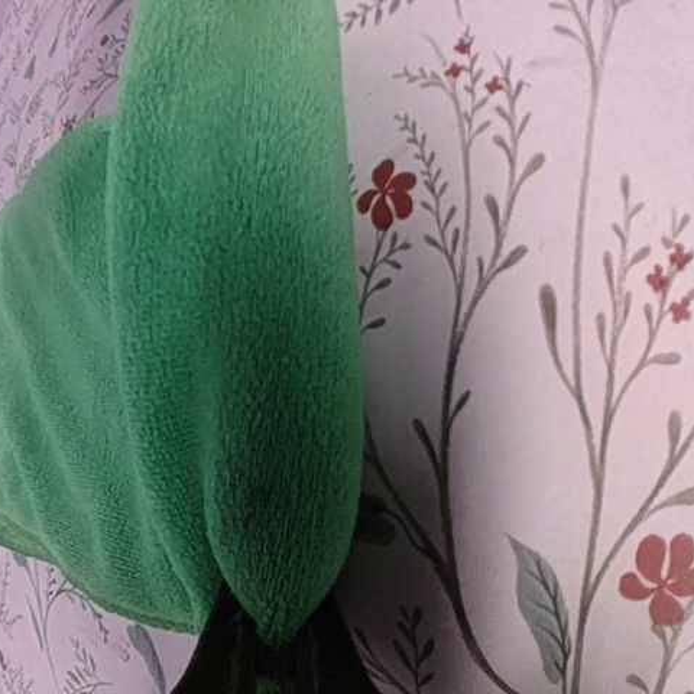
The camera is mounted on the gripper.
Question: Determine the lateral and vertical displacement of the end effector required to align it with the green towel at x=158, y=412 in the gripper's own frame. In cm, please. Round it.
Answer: 2 cm to the left, then 4 cm up

